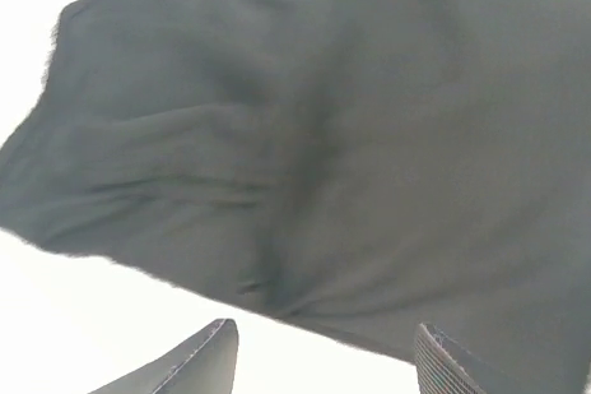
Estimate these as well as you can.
Input: How far is the black cloth located at [375, 153] displaced sideways from the gripper fingers in millimetres? Leave out the unit. Positive means left.
Output: -28
Input: If we only count the gripper's forward direction, how far is the black cloth located at [375, 153] from the fingertips in millimetres? Leave out the unit.
Output: 153
